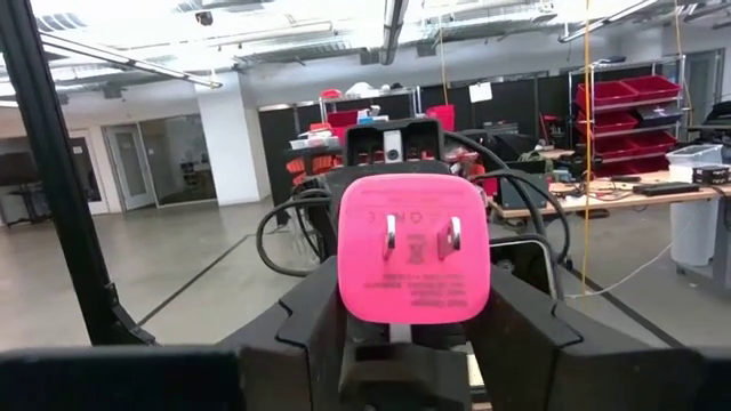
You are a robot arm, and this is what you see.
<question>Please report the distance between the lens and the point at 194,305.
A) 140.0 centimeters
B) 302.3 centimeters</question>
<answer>B</answer>
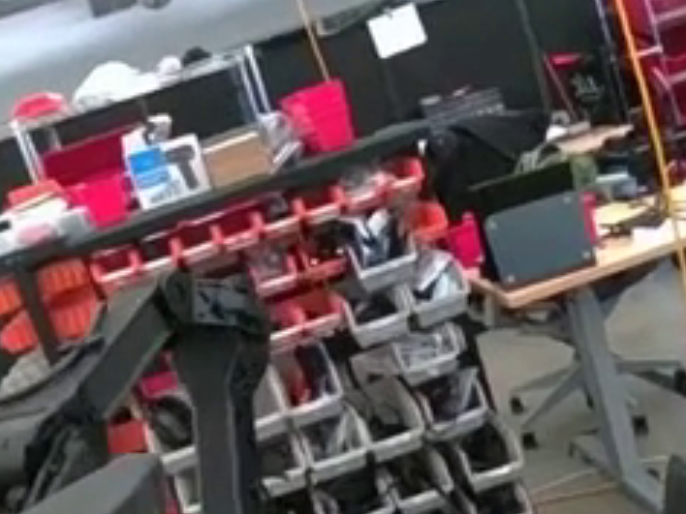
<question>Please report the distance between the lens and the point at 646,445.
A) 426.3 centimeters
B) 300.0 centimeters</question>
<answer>B</answer>
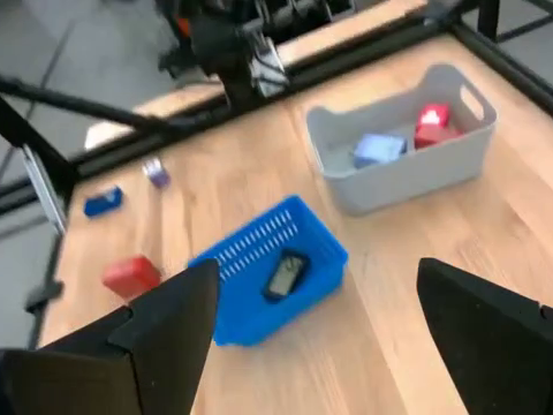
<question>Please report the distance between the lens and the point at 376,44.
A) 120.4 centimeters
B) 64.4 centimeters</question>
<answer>B</answer>
